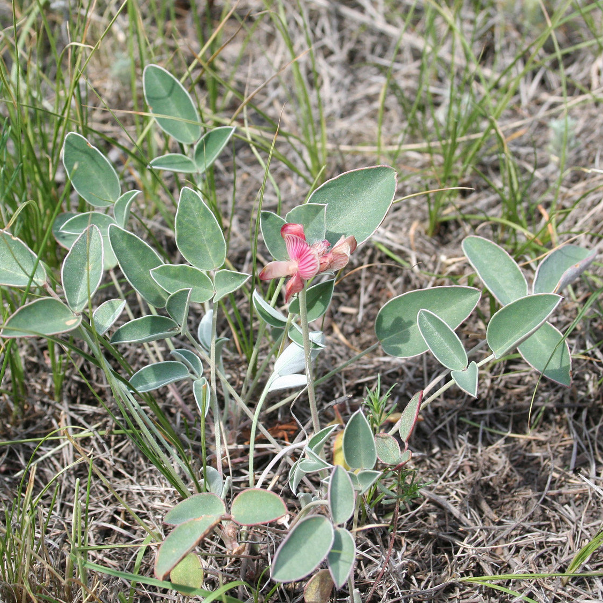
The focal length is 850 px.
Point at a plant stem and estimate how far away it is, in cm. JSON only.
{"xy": [214, 391], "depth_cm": 23.3}
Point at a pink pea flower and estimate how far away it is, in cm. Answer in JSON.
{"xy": [306, 259], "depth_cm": 20.9}
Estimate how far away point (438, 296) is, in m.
0.231
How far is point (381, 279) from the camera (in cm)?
30.8
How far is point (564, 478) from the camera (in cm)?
25.9
